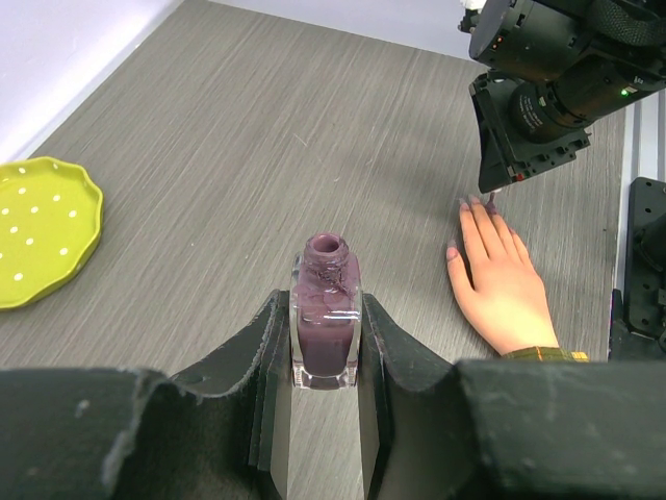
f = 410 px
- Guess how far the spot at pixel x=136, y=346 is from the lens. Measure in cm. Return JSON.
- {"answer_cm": 39.2}
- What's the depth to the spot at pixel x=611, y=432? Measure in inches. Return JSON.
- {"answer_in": 1.2}
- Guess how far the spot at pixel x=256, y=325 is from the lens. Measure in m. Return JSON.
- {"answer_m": 0.110}
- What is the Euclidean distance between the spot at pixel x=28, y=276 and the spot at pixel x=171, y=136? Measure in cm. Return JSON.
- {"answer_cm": 23.1}
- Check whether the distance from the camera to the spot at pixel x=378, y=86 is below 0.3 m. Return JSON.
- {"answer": false}
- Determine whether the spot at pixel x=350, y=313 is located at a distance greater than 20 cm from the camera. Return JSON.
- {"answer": false}
